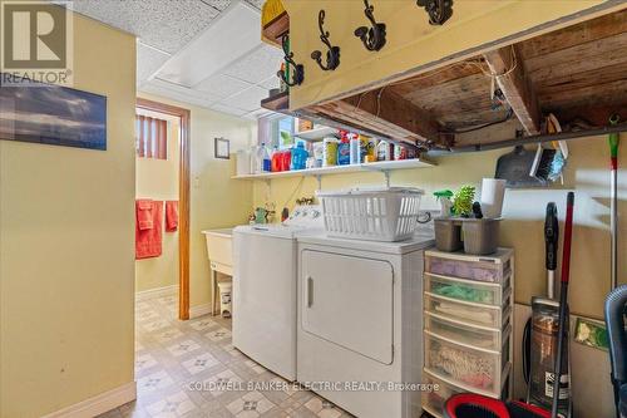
At full length, the washer at (x=268, y=289) measures close to 3.5 ft.
The Euclidean distance from the washer at (x=268, y=289) to the white laundry basket at (x=371, y=212) measures 2.9 ft.
The true width of the dryer at (x=361, y=323) is 2.1 ft.
The depth of the vacuum cleaner at (x=546, y=333) is 5.5 ft.
